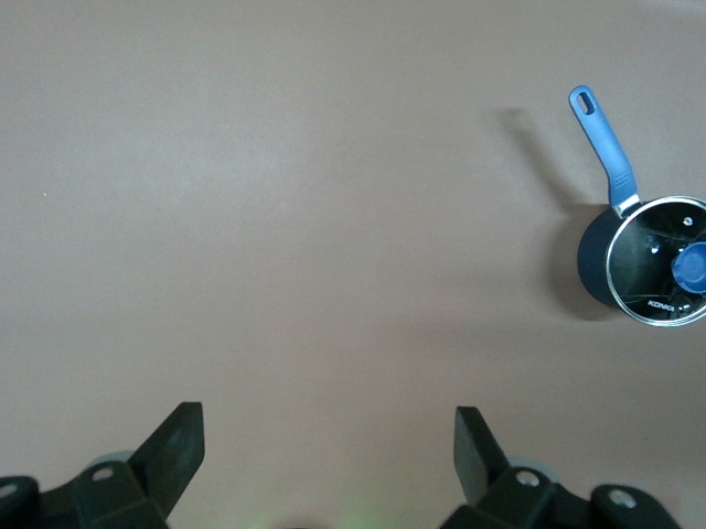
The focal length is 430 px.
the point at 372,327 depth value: 65.1cm
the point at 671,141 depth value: 61.7cm
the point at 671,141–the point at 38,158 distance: 92.3cm
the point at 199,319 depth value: 64.9cm
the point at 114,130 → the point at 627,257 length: 76.1cm
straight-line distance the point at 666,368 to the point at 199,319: 72.8cm
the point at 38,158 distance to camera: 61.7cm
